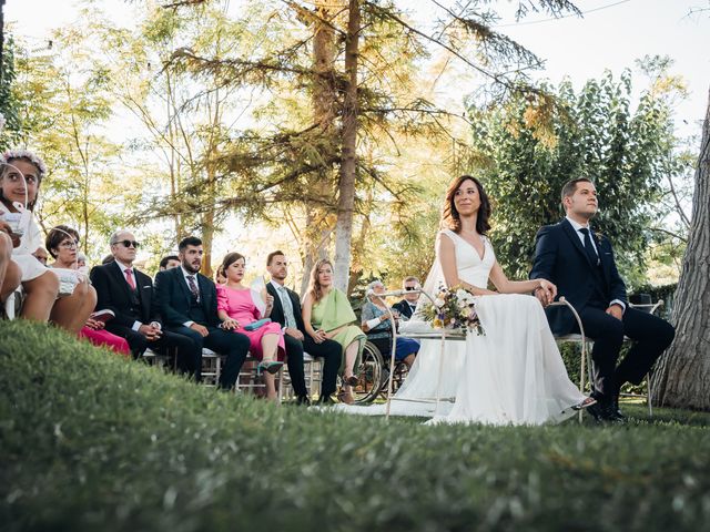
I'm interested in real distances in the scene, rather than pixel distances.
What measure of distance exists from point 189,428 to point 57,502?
1071 millimetres

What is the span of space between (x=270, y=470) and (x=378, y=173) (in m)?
10.1

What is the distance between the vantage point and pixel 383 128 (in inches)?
485

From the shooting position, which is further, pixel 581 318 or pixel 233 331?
pixel 233 331

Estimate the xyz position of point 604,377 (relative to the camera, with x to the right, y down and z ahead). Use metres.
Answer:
(1.97, 0.88, 6.45)

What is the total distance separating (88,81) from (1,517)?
20542mm

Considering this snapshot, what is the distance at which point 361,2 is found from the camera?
39.4ft

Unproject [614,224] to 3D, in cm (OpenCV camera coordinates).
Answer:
(503, -81, 1580)

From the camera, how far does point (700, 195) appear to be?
8.91 m

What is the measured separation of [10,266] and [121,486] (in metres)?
3.31

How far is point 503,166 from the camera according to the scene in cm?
1612

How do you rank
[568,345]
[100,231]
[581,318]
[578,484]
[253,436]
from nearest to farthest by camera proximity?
[578,484] < [253,436] < [581,318] < [568,345] < [100,231]

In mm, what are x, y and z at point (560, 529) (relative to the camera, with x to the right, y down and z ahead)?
(523, 669, 2068)

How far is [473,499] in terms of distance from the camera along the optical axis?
2.21 meters

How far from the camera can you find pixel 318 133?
12.0m

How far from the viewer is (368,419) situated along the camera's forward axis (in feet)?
14.0

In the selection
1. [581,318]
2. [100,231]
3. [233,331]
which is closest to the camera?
[581,318]

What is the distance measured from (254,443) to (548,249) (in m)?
4.27

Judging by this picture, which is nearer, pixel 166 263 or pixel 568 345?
pixel 166 263

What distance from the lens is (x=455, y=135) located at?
12766mm

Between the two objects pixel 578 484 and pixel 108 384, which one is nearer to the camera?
pixel 578 484

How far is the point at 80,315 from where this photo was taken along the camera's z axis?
20.8 ft

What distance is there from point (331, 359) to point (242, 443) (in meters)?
6.09
